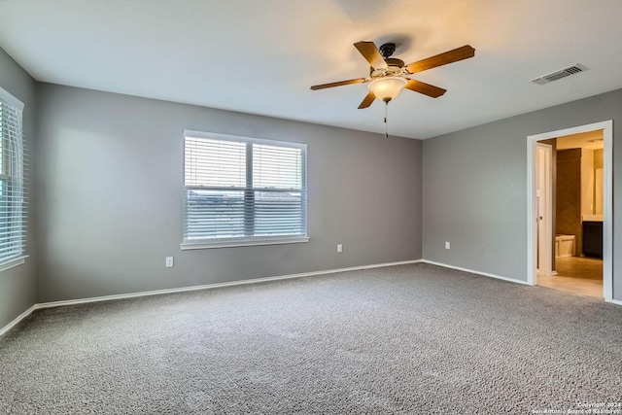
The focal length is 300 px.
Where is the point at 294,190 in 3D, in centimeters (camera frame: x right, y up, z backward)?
(-25, 27, -457)

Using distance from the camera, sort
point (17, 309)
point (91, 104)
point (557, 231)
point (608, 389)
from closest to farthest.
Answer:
1. point (608, 389)
2. point (17, 309)
3. point (91, 104)
4. point (557, 231)

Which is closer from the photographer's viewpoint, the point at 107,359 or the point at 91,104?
the point at 107,359

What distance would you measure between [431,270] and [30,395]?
4.94m

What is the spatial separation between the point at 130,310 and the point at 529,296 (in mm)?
4553

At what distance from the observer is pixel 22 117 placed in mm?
2852

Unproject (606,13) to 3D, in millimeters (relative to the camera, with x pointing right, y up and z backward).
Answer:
(1979, 1300, -1979)

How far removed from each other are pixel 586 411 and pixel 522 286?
9.51 feet

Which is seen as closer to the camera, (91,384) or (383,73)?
(91,384)

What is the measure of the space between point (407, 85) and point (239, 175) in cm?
253

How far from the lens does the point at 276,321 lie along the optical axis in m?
2.82

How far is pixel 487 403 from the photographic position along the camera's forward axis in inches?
64.4

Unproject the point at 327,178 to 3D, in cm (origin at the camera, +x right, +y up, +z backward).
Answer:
(26, 47, -482)

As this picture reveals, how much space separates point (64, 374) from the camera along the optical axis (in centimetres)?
192

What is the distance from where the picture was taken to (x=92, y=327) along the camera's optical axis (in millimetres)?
2672

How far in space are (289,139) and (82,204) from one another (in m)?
2.72

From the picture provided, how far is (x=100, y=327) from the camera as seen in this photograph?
2.67 metres

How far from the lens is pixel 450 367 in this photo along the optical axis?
1.99 m

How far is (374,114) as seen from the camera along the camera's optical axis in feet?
13.7

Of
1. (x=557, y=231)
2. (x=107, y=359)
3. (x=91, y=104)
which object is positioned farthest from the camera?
(x=557, y=231)

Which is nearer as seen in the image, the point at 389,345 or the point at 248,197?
the point at 389,345

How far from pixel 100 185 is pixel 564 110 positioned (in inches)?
227

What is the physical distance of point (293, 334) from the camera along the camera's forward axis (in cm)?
252
